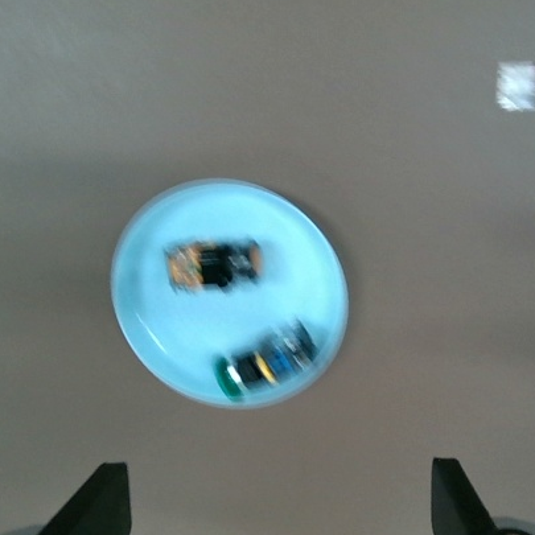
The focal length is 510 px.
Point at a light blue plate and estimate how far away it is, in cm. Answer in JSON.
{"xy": [177, 330], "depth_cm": 42.8}
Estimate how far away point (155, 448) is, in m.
0.466
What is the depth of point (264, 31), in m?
0.366
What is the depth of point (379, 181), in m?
0.392
